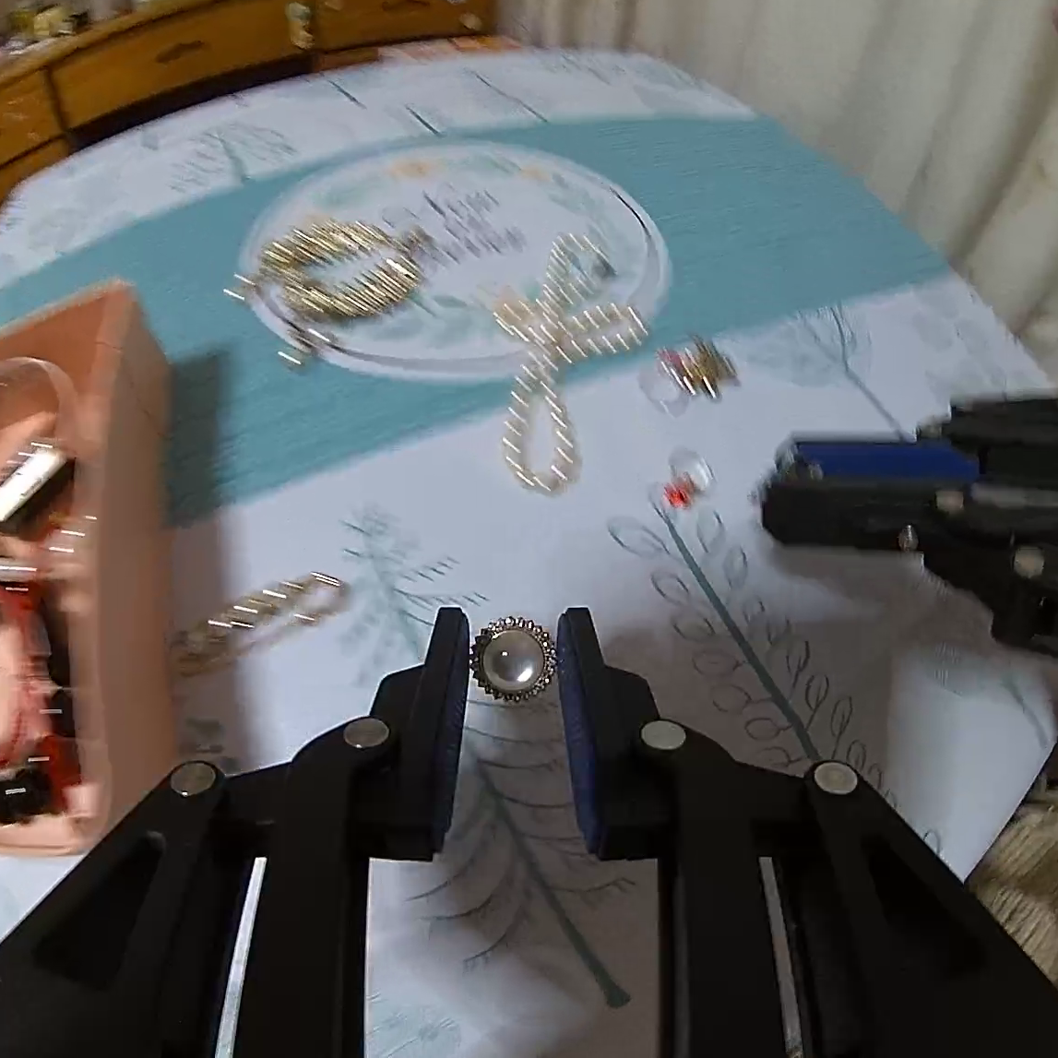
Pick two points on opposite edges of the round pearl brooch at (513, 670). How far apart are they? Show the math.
Actual span: about 2.0 cm
Edge pixels: (513, 616), (513, 703)
Span in the image = 703 - 616 = 87 px
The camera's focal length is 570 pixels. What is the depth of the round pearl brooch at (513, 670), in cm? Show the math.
Depth = focal length * actual span / span in the image = 570 * 2.0 / 87 = 13.1 cm
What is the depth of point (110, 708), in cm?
9.9
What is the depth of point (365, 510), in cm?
17.2
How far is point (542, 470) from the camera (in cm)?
18.2
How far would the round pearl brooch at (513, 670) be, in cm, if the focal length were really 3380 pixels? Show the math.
Depth = focal length * actual span / span in the image = 3380 * 2.0 / 87 = 77.7 cm
